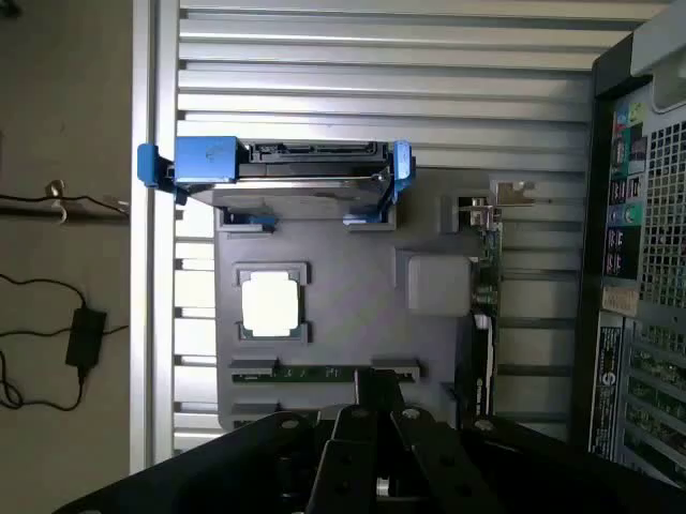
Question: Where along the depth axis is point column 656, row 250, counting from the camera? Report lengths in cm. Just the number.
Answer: 26.5

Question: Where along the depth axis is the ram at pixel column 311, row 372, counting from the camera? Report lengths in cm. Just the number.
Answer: 32.8

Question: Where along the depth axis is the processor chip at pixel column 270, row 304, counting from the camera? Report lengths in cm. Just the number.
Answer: 32.2

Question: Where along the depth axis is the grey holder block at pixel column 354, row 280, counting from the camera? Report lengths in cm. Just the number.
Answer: 33.3

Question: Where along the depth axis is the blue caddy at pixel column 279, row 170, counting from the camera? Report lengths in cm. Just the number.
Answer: 18.4

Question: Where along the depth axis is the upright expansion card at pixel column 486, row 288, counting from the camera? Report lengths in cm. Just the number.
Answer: 26.2

